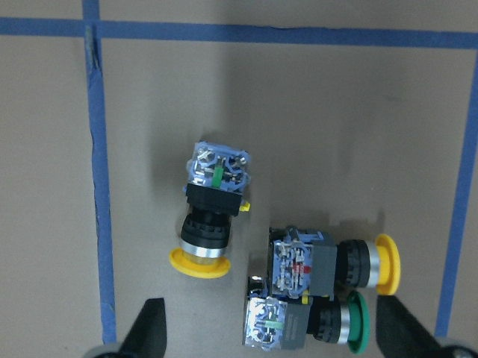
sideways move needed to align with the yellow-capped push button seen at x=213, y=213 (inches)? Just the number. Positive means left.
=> +1.2
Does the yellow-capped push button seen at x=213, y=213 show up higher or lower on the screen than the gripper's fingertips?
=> higher
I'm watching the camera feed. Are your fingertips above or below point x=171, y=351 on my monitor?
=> above
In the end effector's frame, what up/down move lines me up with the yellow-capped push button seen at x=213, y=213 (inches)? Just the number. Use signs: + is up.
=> +1.3
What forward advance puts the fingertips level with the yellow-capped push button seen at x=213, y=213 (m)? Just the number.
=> 0.048
